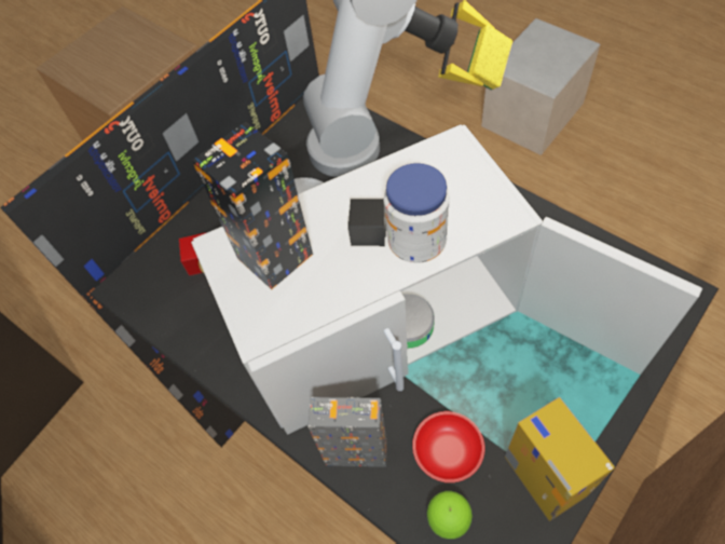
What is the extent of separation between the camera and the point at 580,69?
2254mm

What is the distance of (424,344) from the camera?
103.1 cm

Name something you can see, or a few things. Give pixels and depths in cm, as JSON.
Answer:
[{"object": "box", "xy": [257, 203], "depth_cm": 69.5}, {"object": "jar", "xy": [416, 212], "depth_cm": 73.5}, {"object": "sponge", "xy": [490, 57], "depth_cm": 116.8}, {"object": "bowl", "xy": [448, 447], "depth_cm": 94.7}]

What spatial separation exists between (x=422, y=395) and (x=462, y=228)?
28.9 cm

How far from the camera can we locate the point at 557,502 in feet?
2.675

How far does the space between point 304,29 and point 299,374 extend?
2.415 feet

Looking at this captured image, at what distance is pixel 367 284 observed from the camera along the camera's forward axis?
2.688 feet

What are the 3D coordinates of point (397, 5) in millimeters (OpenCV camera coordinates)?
(52, -396, 963)

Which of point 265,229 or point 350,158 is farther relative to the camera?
point 350,158

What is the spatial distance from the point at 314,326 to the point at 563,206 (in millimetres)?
1707

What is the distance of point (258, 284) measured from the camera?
832 millimetres

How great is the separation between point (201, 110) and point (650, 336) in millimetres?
817

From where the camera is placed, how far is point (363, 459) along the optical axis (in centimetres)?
91.3

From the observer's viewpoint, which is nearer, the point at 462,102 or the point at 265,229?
the point at 265,229

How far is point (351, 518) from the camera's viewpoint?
179.6cm

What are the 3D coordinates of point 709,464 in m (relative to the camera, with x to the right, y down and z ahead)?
(0.627, 0.348, 1.162)

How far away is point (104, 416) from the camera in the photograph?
2.012 m

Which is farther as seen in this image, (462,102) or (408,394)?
(462,102)
